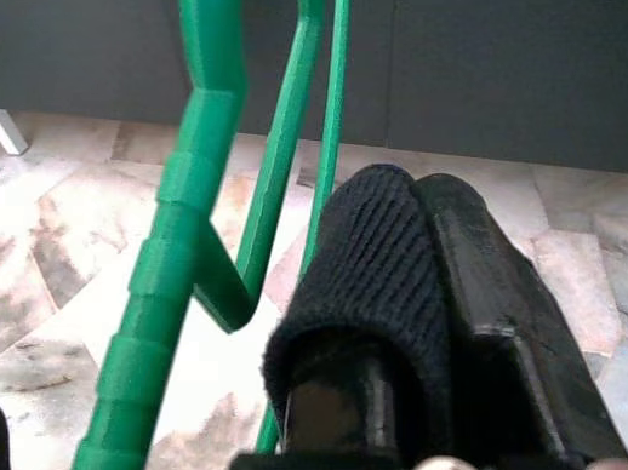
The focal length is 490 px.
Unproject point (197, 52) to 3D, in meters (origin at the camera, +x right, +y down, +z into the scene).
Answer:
(-0.016, -0.026, 0.069)

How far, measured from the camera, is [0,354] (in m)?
0.906

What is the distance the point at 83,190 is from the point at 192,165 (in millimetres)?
1215

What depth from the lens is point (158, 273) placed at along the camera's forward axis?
0.215ft

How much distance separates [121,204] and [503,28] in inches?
33.92

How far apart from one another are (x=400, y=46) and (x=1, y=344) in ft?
2.834

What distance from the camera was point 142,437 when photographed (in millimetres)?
63

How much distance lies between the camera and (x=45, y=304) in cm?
96.5

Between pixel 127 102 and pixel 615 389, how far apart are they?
985mm

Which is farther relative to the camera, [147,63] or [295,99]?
[147,63]

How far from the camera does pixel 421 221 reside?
72 millimetres

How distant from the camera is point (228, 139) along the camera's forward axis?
7.2 centimetres

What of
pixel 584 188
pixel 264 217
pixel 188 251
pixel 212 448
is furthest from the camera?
pixel 584 188

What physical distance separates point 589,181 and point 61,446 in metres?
1.136

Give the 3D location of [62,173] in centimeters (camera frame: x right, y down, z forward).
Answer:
(-60.6, -14.9, 121.2)

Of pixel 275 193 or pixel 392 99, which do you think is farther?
pixel 392 99

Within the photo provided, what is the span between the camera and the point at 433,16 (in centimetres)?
67.5

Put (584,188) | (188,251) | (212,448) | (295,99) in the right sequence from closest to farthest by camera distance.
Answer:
(188,251)
(295,99)
(212,448)
(584,188)

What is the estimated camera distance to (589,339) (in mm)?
821

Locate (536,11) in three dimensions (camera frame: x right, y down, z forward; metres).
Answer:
(0.298, -0.299, 0.634)

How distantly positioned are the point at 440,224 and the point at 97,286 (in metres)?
1.015

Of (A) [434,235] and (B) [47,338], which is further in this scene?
(B) [47,338]

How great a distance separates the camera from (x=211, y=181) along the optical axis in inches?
2.71
